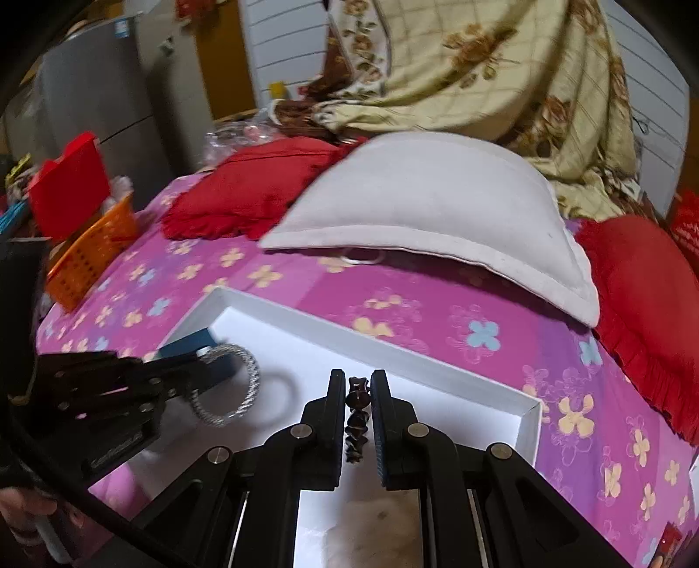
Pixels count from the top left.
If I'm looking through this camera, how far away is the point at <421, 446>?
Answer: 7.1 centimeters.
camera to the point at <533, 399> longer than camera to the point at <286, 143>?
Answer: No.
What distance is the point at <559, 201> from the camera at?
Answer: 48.3 centimeters.
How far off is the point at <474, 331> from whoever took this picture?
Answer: 24.6 centimeters.
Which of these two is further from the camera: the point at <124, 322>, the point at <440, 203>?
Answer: The point at <124, 322>.
